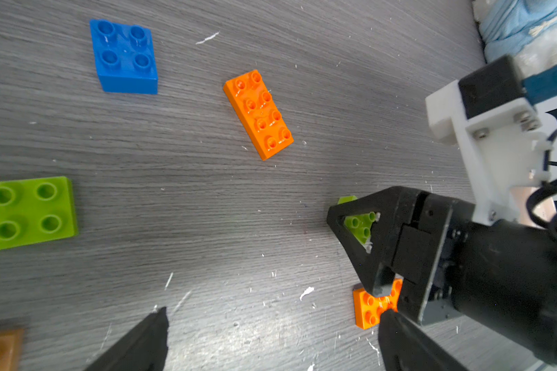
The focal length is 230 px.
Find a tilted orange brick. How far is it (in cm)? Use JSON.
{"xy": [259, 113], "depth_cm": 18.5}
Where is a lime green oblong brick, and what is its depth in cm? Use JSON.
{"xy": [3, 216], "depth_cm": 11.2}
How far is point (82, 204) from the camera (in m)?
0.135
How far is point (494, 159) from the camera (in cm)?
12.8
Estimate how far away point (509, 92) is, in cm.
11.8
